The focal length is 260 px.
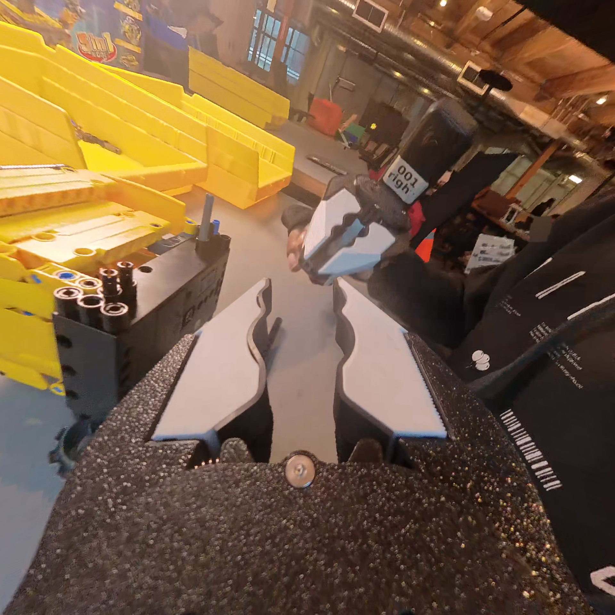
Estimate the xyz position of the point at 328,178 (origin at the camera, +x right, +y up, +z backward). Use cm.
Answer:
(5.4, 33.8, -67.9)

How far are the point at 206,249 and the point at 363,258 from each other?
0.360ft

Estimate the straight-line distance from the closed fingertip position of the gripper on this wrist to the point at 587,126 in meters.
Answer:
7.622

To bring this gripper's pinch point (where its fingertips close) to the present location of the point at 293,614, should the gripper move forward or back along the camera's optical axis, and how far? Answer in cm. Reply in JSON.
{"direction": "back", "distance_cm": 11.6}

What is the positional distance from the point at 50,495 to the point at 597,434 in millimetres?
288

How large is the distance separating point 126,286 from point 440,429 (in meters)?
0.118

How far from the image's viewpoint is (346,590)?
0.038 m

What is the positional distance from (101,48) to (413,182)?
2.002ft

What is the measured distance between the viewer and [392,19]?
453.7 centimetres

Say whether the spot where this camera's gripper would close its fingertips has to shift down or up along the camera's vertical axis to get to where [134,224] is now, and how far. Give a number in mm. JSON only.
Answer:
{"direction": "up", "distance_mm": 31}

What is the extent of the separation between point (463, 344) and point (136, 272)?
30.2cm

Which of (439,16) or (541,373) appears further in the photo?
(439,16)

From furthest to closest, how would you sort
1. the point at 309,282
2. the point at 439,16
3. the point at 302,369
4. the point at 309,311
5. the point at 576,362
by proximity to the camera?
the point at 439,16, the point at 309,282, the point at 309,311, the point at 302,369, the point at 576,362

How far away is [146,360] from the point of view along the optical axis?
0.401 ft

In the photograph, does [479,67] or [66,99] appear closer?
[66,99]

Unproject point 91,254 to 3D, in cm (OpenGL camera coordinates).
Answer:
(-9.2, 2.3, -11.0)

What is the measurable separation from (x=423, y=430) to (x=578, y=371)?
0.176 meters

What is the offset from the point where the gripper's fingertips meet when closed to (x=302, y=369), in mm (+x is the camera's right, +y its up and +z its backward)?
(-5, -75, -98)

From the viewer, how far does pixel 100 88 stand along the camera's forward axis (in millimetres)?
389

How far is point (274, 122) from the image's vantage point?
853 mm

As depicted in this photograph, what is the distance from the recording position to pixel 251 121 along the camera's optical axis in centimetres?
83.6

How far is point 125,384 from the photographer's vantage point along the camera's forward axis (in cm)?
11.2

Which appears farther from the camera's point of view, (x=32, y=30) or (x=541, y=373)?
(x=32, y=30)

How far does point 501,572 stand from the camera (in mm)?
40

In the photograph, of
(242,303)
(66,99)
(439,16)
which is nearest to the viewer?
(242,303)

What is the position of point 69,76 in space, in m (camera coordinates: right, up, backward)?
(-0.361, 0.349, -0.390)

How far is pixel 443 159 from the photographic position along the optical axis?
0.710ft
